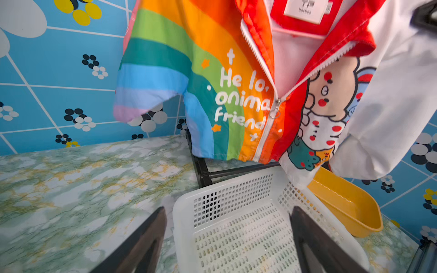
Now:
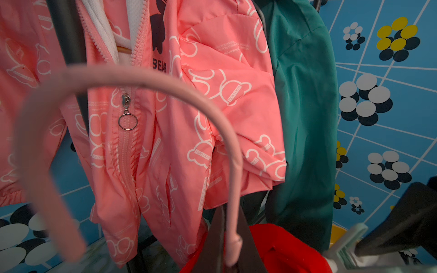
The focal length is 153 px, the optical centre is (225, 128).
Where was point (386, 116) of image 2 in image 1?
out of view
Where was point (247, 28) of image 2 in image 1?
out of view
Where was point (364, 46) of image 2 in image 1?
out of view
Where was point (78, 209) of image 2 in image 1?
[169, 108]
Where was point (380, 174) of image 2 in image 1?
[425, 155]
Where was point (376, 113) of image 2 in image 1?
out of view
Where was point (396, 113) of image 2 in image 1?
out of view
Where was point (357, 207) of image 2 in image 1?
[388, 185]
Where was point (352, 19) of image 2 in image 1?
out of view
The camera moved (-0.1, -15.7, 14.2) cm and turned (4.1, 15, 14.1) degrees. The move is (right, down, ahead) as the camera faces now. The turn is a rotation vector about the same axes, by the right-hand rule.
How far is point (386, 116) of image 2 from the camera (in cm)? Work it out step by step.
In image 1: out of view, so can't triangulate
Estimated depth ≈ 45.4 cm
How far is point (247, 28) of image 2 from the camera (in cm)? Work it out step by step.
In image 1: out of view, so can't triangulate
Estimated depth ≈ 16.5 cm
